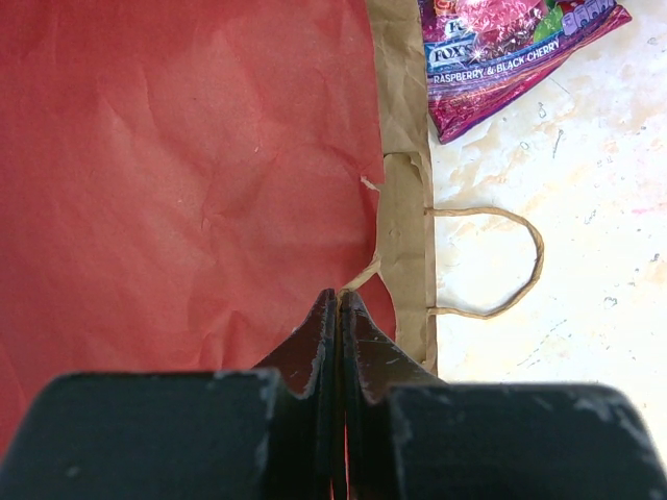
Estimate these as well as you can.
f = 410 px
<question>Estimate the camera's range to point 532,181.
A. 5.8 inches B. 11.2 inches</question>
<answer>B.</answer>
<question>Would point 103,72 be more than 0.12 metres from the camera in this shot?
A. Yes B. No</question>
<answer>A.</answer>
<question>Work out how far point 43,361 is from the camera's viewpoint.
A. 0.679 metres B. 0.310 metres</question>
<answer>B.</answer>
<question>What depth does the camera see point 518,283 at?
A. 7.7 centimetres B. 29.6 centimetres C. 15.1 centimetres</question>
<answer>B.</answer>
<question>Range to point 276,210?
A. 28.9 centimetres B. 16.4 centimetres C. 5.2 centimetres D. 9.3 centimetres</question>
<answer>A.</answer>
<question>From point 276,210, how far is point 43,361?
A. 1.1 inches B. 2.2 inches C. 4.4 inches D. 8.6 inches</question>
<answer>D.</answer>
